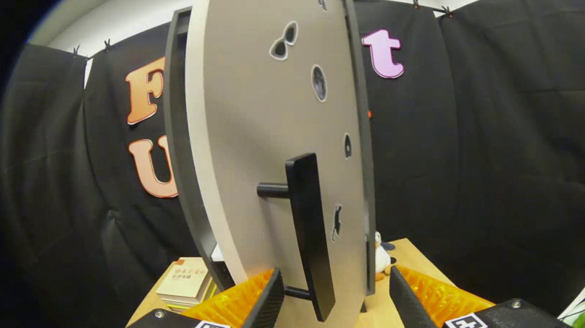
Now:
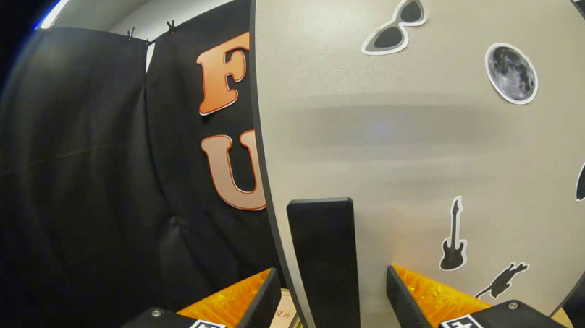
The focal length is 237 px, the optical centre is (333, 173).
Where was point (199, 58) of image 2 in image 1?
[128, 77]
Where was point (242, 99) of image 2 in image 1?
[159, 111]
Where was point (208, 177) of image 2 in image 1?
[135, 174]
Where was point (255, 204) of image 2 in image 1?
[171, 192]
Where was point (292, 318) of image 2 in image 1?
[203, 273]
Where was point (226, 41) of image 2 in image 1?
[148, 63]
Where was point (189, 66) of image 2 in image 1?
[119, 83]
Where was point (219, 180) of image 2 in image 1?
[144, 176]
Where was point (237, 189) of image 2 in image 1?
[157, 182]
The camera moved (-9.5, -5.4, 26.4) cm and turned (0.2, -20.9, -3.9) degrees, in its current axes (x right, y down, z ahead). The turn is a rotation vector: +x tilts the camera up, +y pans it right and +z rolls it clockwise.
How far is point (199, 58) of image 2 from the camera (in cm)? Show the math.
Match in image 1: (128, 77)
Lens distortion: too large to triangulate
Depth ~ 68.0 cm
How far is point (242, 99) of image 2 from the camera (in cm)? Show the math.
Match in image 1: (159, 111)
Lens distortion: too large to triangulate
Depth ~ 65.4 cm
